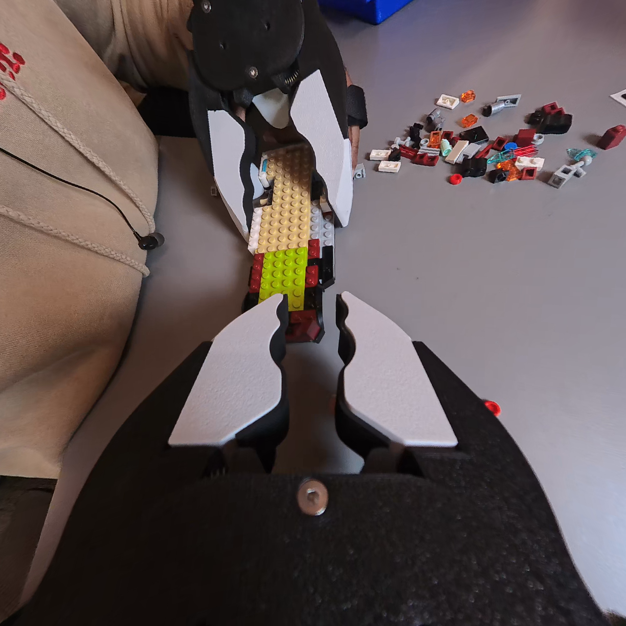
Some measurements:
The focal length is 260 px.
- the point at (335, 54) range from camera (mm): 154
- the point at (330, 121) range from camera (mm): 167
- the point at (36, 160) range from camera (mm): 175
